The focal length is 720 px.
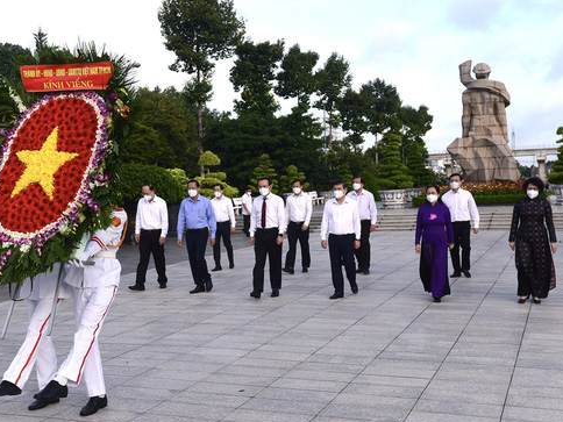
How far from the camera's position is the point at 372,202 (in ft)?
43.2

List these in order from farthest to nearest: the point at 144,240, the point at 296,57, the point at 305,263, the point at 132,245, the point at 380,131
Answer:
the point at 380,131 > the point at 296,57 > the point at 132,245 > the point at 305,263 > the point at 144,240

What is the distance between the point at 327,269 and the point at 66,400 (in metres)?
9.07

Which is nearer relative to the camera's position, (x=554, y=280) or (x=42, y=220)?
(x=42, y=220)

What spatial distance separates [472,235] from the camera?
21.1 meters

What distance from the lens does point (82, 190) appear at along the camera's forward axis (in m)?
4.55

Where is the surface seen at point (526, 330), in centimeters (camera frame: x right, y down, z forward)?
(261, 128, 774)

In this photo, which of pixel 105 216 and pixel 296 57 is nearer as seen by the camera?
pixel 105 216

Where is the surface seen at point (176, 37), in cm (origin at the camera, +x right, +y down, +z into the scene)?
(-604, -993, 4107)

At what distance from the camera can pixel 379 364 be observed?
6.34 metres

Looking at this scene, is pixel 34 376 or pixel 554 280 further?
pixel 554 280

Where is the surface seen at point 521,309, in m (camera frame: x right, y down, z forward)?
(2.99, 1.23, 9.06)

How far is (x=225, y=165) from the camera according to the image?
43110 millimetres

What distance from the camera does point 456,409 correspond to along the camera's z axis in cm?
498

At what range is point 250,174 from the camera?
136ft

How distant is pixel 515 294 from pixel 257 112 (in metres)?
38.5

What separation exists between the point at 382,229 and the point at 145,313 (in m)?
16.1

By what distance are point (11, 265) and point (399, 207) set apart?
3025cm

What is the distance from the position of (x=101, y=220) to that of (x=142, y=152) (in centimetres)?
3226

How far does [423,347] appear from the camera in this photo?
7.02 m

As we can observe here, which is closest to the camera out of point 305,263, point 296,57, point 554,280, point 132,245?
point 554,280

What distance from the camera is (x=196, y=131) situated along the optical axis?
5184 centimetres

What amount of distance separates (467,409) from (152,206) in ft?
24.4
